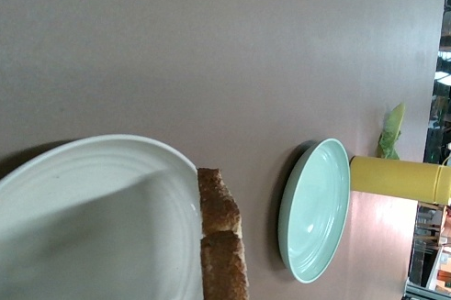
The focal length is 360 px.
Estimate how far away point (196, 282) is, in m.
0.32
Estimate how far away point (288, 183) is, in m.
0.44
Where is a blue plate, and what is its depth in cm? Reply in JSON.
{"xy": [315, 198], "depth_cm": 52.6}
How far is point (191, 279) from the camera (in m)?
0.31
